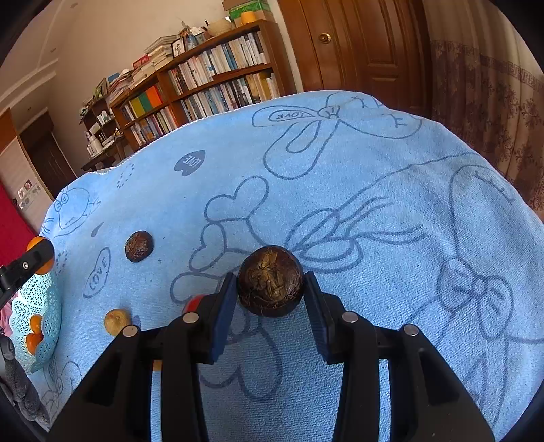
Work out whether the spot at pixel x=375, y=312 or the spot at pixel x=124, y=119 is the more distant one. spot at pixel x=124, y=119
Estimate the camera's range to the spot at pixel x=449, y=204. I need it in m. Just the number. 0.133
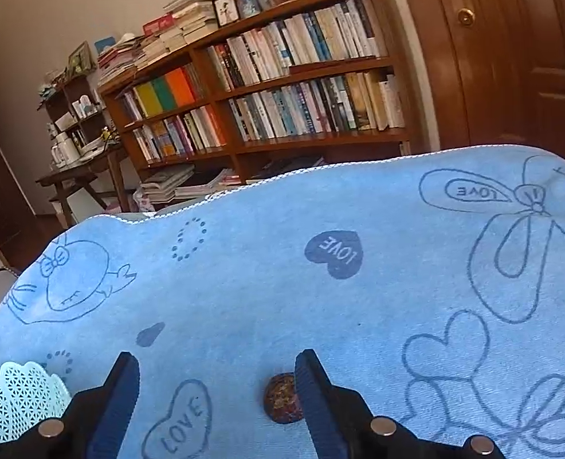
Work out whether the spot at pixel x=149, y=171 or the spot at pixel x=287, y=118 is the more distant one. spot at pixel x=149, y=171
Estimate the camera's range to the spot at pixel x=428, y=62. I need it in m. Just the number. 1.154
